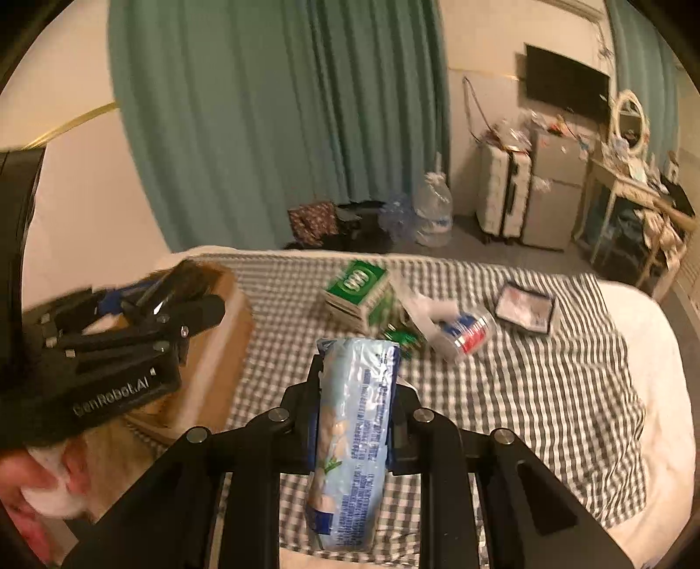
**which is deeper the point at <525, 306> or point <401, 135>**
point <401, 135>

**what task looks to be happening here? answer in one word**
tidying

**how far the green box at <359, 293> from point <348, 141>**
1.804 m

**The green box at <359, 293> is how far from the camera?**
0.415 m

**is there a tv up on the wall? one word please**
yes

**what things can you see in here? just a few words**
packets, a can, cardboard box, curtains, suitcase, tv

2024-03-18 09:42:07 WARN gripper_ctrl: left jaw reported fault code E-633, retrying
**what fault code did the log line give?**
fault code E-633

